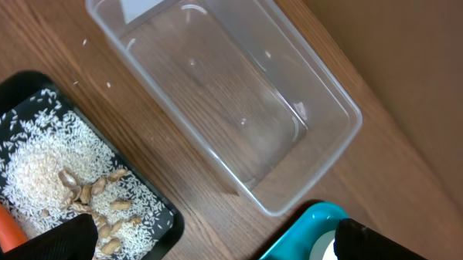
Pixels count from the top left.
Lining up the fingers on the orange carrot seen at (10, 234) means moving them 0.227 meters to the left and 0.144 meters down.
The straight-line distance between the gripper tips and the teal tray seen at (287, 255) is 0.327 meters.
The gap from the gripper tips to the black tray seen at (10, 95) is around 0.325 meters.
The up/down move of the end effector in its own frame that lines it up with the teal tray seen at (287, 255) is 0.247 meters down.
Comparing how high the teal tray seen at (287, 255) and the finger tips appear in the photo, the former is lower.
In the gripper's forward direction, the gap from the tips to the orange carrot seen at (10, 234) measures 0.129 meters.
